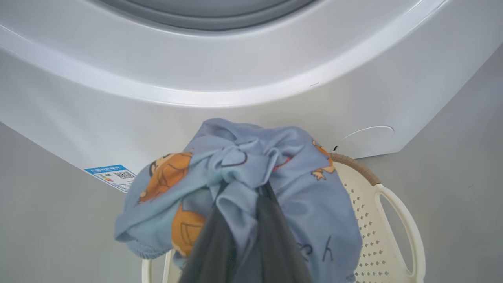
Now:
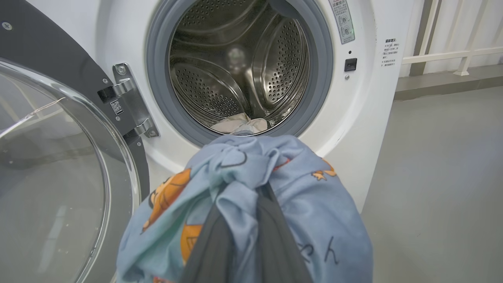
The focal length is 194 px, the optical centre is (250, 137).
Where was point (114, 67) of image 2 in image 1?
out of view
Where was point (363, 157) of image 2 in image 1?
[459, 56]
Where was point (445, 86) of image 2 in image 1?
out of view
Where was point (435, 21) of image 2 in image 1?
out of view
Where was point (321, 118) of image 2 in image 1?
out of view
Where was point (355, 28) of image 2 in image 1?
out of view
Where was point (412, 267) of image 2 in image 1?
[453, 224]
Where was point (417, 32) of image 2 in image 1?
out of view
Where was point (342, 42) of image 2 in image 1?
out of view
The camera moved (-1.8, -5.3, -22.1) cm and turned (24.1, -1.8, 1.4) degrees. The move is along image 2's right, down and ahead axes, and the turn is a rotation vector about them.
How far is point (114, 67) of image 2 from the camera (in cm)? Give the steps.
In image 1: out of view, so can't triangulate
Estimated depth ≈ 28.9 cm
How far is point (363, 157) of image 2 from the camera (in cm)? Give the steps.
In image 1: (459, 56)
Lens distortion: too large to triangulate
Estimated depth ≈ 43.3 cm
